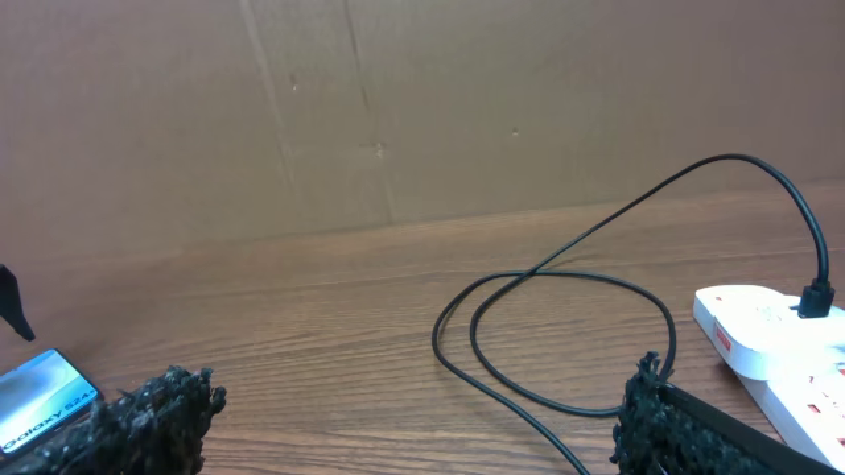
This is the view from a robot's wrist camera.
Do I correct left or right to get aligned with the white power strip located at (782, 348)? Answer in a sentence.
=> Relative to the end effector, the white power strip located at (782, 348) falls on the right.
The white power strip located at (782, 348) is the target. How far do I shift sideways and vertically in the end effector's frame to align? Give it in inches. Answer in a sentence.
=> The in-plane displacement from the gripper axis to the white power strip located at (782, 348) amounts to 8.4 inches to the right and 3.7 inches down.
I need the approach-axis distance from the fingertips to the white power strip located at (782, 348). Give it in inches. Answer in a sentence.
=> Depth-wise, along the approach, the white power strip located at (782, 348) lies in front of the fingers by 5.1 inches.
